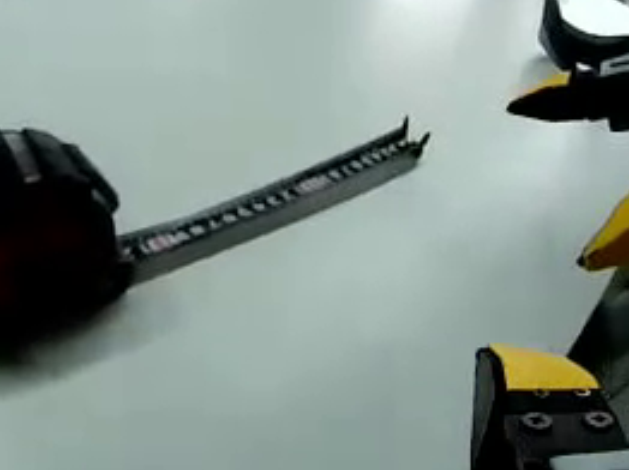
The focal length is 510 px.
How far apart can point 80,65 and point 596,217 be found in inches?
17.65

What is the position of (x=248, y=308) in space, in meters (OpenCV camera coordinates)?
(-0.031, 0.036, 0.247)

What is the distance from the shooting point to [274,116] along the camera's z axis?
1.217 ft

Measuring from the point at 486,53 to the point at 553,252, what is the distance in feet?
1.170

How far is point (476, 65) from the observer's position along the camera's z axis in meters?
0.556

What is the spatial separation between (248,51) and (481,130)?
227 millimetres

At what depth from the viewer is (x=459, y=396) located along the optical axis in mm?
242

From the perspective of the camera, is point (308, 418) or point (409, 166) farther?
point (409, 166)

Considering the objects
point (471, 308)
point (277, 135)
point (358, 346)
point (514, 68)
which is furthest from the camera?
point (514, 68)

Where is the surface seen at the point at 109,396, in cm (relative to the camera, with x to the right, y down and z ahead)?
(-8.1, 7.2, 19.5)

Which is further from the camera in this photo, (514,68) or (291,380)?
(514,68)

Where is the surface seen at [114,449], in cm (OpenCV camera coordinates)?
(-7.3, 9.0, 18.1)

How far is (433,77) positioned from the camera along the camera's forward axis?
0.496 meters

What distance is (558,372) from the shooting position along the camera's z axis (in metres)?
0.105

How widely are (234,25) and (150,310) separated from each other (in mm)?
349

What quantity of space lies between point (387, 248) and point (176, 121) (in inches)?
6.55

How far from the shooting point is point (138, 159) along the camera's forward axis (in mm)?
298

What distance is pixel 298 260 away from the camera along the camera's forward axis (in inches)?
10.95

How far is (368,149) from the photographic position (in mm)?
344

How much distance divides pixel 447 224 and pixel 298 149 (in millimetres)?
115

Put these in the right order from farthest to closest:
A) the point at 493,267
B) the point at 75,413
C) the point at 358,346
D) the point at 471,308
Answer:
1. the point at 493,267
2. the point at 471,308
3. the point at 358,346
4. the point at 75,413

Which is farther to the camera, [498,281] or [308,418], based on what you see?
[498,281]

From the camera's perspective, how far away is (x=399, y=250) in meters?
0.304
